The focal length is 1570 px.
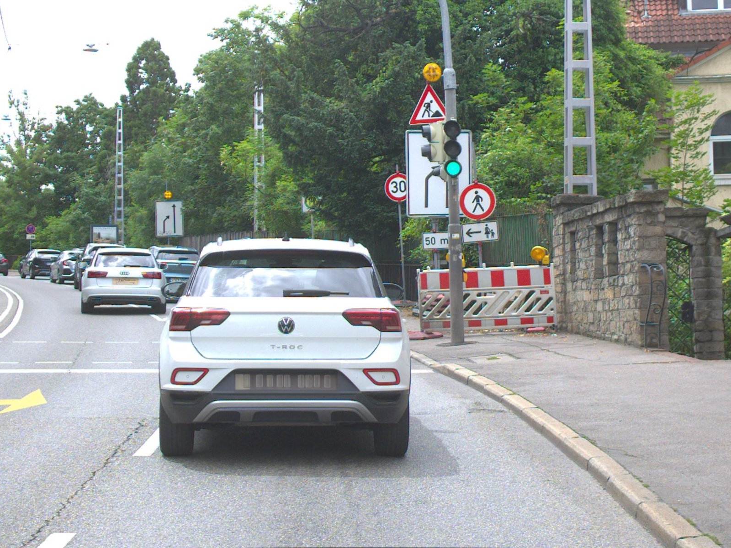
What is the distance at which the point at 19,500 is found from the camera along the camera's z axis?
9.66 meters

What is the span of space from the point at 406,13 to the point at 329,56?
127 inches

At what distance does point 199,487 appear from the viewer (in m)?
10.3

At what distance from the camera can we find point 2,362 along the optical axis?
20433 millimetres

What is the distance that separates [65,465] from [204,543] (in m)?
3.23

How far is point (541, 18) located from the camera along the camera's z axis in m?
32.4

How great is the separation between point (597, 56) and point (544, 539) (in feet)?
72.7

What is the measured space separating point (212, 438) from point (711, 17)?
33.4m

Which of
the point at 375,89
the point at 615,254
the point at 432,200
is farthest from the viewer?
the point at 375,89

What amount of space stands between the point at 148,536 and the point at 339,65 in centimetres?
2891

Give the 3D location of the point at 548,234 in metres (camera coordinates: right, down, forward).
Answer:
(3.00, -0.64, 25.67)

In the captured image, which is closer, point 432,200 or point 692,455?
point 692,455

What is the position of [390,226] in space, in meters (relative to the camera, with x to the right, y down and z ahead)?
(0.57, -1.07, 35.66)

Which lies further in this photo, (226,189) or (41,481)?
(226,189)

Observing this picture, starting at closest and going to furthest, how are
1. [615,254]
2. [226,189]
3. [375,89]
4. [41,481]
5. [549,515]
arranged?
1. [549,515]
2. [41,481]
3. [615,254]
4. [375,89]
5. [226,189]

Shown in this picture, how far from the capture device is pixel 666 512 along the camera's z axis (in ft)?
28.6

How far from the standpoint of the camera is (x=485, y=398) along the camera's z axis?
1608 centimetres

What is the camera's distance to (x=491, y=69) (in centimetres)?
3398

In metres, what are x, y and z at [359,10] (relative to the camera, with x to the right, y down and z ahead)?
(-0.13, -5.83, 34.86)

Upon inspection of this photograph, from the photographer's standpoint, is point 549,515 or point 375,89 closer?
point 549,515

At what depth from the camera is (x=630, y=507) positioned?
30.1 ft

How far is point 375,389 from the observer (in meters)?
9.96

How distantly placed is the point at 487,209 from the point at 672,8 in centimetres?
1875
